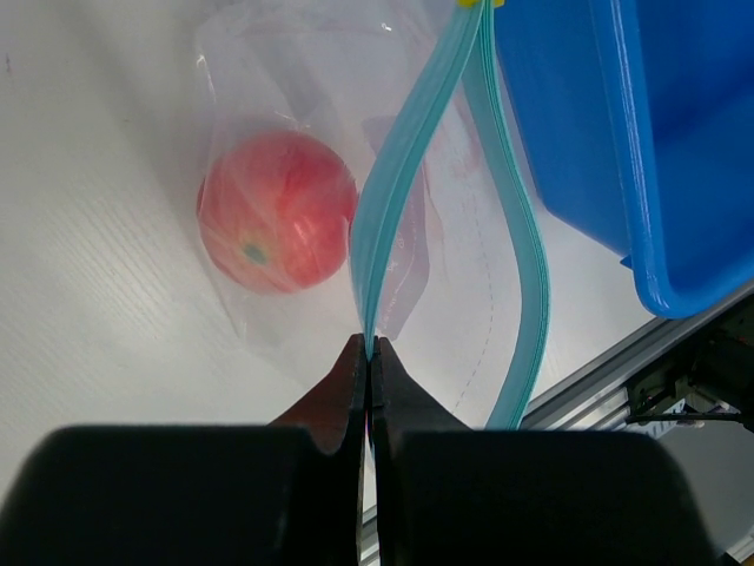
If the red fruit at <278, 197> were put where the teal zipper at <417, 118> is and the teal zipper at <417, 118> where the red fruit at <278, 197> is, would the teal zipper at <417, 118> be moving away from the camera?
A. yes
B. no
Answer: A
Of the gripper's right or left sides in the wrist camera view, which one lacks the red fruit at <278, 197>?
A. left
B. right
Answer: B
If this photo were mirrored left-to-right, would the teal zipper at <417, 118> appear on the right or left of the red fruit at <278, 197>?
A. right
B. left
Answer: B
